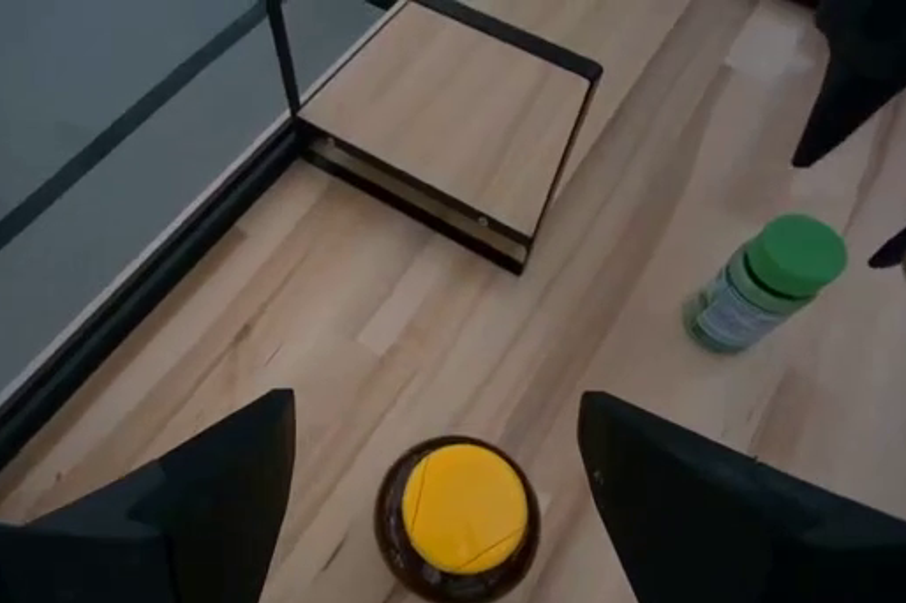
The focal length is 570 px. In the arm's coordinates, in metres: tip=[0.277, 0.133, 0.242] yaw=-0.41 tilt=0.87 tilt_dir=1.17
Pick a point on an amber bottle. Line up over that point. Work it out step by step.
Amber bottle: at (457, 519)
Going straight down, the gripper lands at: (431, 533)
Error right in the image ~ 0.010 m
Error up in the image ~ 0.005 m
Image right, in the arm's axes = (cos(yaw), sin(yaw)) = (cos(-0.41), sin(-0.41)) = (0.917, -0.399)
Image up, in the arm's axes = (-sin(yaw), cos(yaw)) = (0.399, 0.917)
Move = error right * image right + error up * image up = 0.010 * (0.917, -0.399) + 0.005 * (0.399, 0.917) = (0.011, 0.001) m
New position = tip + move = (0.277, 0.133) + (0.011, 0.001) = (0.288, 0.134) m
Length of the move = sqrt(0.011**2 + 0.001**2) = 0.011 m
Lined up before moving (within 0.02 m)? 0.011 < 0.02, so yes
